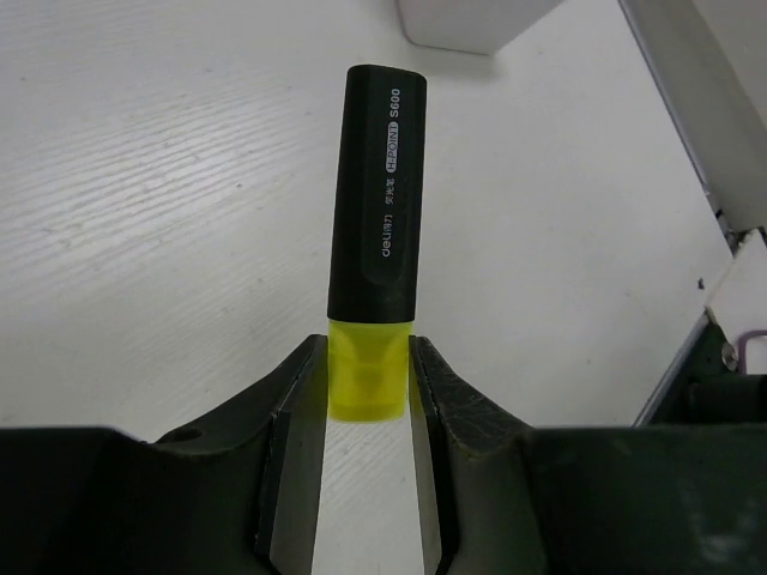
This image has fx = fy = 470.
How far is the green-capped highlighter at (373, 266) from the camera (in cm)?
13.6
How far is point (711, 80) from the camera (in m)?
0.548
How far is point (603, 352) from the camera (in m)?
0.384
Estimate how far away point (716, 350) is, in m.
0.477
